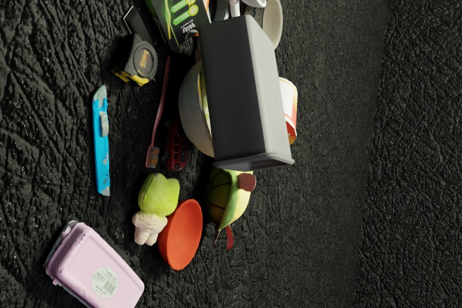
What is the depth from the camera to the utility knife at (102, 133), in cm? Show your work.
Edge pixels: (100, 86), (103, 195)
Physical size across the line of sight: about 15.0 cm
Apparent size = sqrt((103 - 100)^2 + (195 - 86)^2) = 109 px
Focal length: about 510 px
Distance from the camera = focal length * physical size / apparent size = 510 * 15.0 / 109 = 70.2 cm
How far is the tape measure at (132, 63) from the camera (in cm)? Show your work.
Edge pixels: (139, 35), (124, 81)
Physical size across the line of sight: about 7.0 cm
Apparent size = sqrt((139 - 124)^2 + (81 - 35)^2) = 48 px
Distance from the camera = focal length * physical size / apparent size = 510 * 7.0 / 48 = 74.4 cm
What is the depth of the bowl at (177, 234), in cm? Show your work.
Edge pixels: (198, 202), (164, 262)
Physical size across the line of sight: about 11.9 cm
Apparent size = sqrt((198 - 164)^2 + (262 - 202)^2) = 69 px
Distance from the camera = focal length * physical size / apparent size = 510 * 11.9 / 69 = 88.0 cm
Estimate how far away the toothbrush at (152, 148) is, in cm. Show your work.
Edge pixels: (169, 56), (150, 168)
Physical size across the line of sight: about 18.3 cm
Apparent size = sqrt((169 - 150)^2 + (168 - 56)^2) = 114 px
Distance from the camera = focal length * physical size / apparent size = 510 * 18.3 / 114 = 81.9 cm
